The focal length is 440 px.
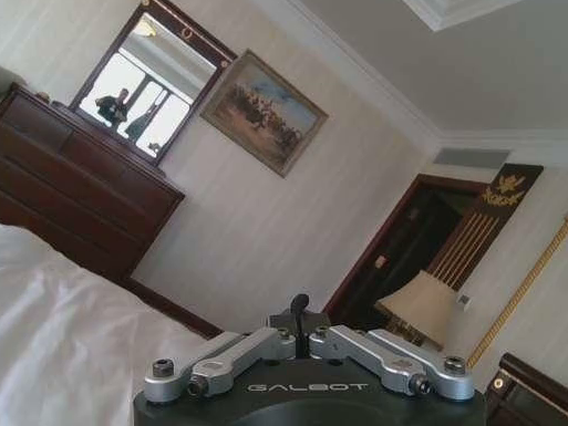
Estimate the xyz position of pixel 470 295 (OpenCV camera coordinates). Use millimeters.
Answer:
(1072, 480, 2541)

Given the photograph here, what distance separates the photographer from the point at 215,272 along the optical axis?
3.42 metres

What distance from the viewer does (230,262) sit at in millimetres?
3439

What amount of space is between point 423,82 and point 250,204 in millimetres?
1543

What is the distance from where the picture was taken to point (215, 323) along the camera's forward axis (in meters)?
3.48

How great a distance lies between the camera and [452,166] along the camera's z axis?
3.41 meters

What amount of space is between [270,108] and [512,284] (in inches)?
79.04

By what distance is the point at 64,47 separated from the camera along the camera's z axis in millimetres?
2845

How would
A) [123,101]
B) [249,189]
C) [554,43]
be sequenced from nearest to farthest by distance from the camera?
1. [554,43]
2. [123,101]
3. [249,189]

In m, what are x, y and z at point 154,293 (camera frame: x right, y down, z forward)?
(-0.983, 0.613, 3.273)

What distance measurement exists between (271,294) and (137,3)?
2.36m

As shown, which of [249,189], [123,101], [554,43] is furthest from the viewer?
[249,189]

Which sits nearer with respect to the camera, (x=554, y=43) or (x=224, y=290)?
(x=554, y=43)

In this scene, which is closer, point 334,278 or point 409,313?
point 409,313

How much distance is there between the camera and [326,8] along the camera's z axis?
304.6cm

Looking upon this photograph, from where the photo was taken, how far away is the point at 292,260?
11.745 feet

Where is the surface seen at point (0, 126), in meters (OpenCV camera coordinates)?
(-1.610, -0.491, 2.425)

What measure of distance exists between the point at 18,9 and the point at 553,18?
9.854ft

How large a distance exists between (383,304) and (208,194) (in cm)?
155.6

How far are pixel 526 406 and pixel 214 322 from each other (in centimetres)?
225.4

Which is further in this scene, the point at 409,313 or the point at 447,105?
the point at 447,105

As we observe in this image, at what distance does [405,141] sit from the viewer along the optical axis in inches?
145.20

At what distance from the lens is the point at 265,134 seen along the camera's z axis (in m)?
3.34
